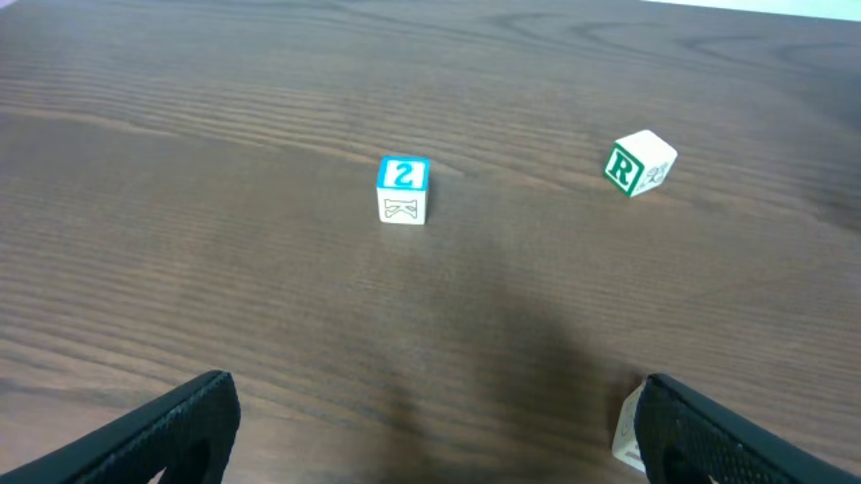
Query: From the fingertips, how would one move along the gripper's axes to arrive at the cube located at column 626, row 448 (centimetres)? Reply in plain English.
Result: 8.5 centimetres right, 9.2 centimetres down and 6.0 centimetres forward, relative to the hand.
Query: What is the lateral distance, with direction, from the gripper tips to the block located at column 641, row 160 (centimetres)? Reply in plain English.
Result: Best guess: 13.4 centimetres right.
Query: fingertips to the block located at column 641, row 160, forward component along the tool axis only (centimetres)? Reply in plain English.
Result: Approximately 20.5 centimetres.
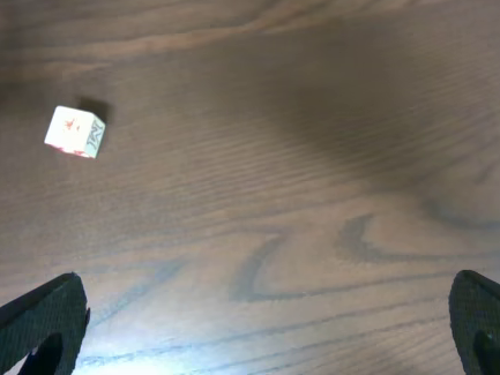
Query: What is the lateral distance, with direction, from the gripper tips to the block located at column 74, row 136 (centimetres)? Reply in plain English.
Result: Best guess: 14.4 centimetres left.
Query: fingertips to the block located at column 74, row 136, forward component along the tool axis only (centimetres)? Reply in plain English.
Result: Approximately 19.4 centimetres.
